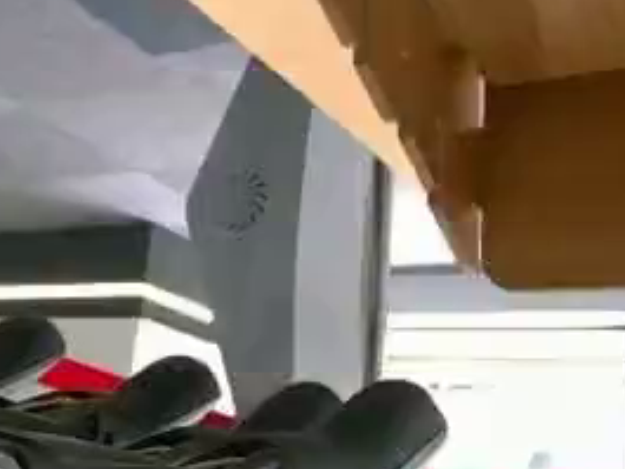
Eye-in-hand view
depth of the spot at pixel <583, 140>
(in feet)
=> 0.9
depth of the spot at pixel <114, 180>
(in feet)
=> 10.0
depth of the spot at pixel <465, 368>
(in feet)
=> 13.2
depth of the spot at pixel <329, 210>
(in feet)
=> 4.9
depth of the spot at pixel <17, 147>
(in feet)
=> 9.3
